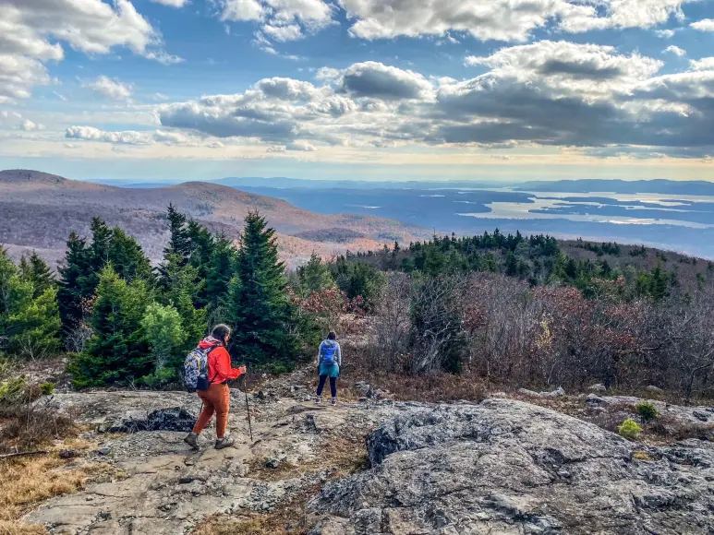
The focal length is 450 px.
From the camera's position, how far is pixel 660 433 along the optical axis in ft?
36.6

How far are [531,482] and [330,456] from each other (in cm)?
411

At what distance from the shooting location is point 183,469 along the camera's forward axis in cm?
795

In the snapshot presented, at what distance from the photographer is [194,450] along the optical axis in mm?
8742

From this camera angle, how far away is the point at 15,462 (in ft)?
26.6

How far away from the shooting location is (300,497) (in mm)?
7062

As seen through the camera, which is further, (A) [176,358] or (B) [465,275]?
(B) [465,275]

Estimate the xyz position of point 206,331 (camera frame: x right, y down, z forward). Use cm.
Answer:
(-781, 333, 2358)

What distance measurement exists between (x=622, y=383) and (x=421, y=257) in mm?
41214

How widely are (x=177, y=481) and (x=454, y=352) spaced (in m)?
15.3

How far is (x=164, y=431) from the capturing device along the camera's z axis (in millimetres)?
9688

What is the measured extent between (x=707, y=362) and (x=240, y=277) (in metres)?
21.4

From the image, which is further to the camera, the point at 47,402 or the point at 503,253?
the point at 503,253

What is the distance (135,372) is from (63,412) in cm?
673

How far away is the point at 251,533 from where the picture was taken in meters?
6.04

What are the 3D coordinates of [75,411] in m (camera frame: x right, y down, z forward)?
(-6.91, 3.54, 11.14)

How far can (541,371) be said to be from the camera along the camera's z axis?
20844 millimetres

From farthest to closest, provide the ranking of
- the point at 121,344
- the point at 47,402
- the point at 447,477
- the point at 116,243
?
the point at 116,243
the point at 121,344
the point at 47,402
the point at 447,477

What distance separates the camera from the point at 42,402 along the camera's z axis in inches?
455

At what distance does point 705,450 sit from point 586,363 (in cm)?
1535

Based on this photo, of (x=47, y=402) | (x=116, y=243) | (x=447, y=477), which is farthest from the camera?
(x=116, y=243)

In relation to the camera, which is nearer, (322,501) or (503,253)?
(322,501)

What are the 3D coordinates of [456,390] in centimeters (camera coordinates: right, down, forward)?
(371, 459, 1691)
